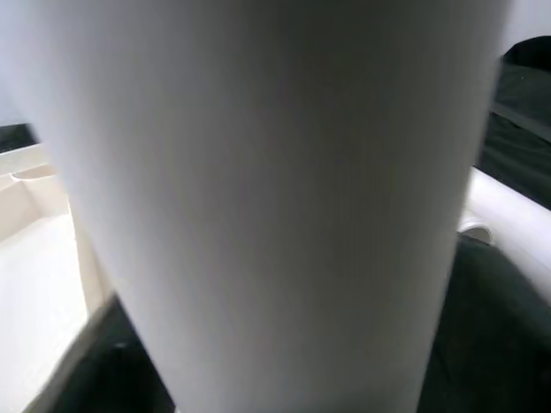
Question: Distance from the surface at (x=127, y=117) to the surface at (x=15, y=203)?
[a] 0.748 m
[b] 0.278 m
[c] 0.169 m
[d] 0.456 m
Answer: b

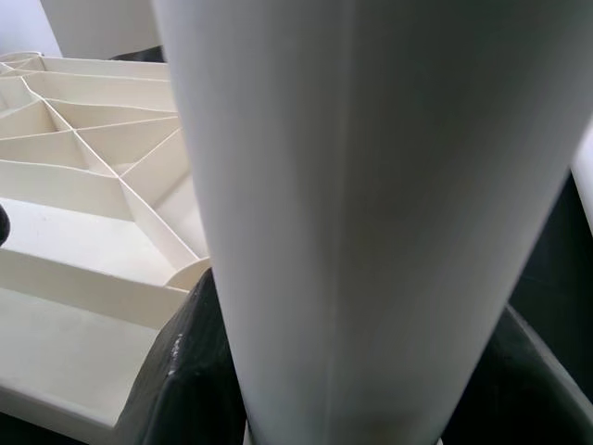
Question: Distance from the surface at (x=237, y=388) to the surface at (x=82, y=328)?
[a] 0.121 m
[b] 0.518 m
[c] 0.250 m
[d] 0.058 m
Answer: a

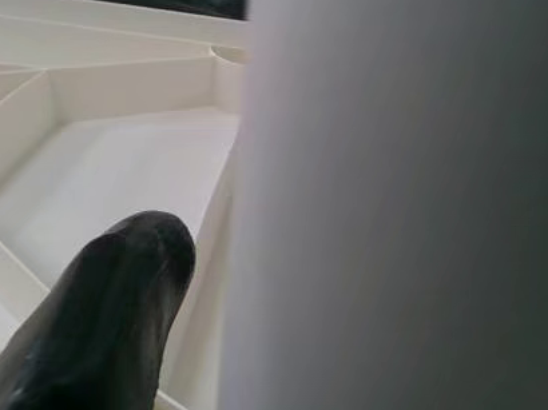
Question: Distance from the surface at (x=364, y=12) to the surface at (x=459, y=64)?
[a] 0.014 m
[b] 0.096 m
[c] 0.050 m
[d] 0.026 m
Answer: d

